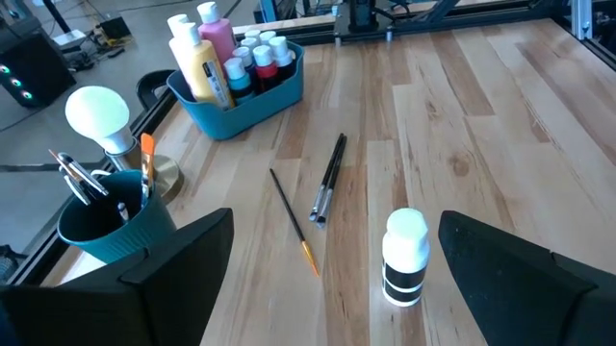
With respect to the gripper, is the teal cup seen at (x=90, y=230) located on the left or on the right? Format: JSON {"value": "left"}
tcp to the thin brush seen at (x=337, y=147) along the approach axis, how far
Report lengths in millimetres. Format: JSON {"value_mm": 317}
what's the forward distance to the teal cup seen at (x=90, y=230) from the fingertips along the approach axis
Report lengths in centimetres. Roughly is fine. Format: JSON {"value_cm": 15}
